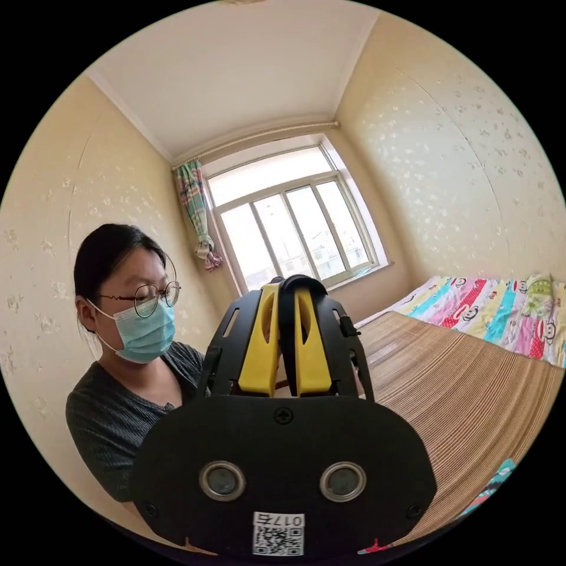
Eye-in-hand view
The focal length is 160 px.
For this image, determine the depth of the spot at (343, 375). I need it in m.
0.062 m

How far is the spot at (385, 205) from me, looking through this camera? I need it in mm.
1936 mm

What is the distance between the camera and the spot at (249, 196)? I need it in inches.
83.2 in

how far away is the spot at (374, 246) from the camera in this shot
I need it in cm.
216.2 cm

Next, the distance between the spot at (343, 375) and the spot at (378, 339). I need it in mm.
1321 mm

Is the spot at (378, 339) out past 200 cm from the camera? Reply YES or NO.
NO

